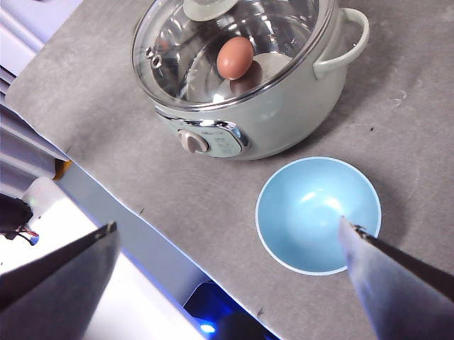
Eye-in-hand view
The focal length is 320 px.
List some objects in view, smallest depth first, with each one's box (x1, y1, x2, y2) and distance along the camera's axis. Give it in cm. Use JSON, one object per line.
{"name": "white electric cooking pot", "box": [132, 0, 369, 159], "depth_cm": 29.8}
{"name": "light blue bowl", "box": [255, 157, 381, 276], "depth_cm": 36.7}
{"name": "brown egg", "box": [216, 37, 253, 80], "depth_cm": 39.8}
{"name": "glass lid", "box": [132, 0, 333, 110], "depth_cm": 42.3}

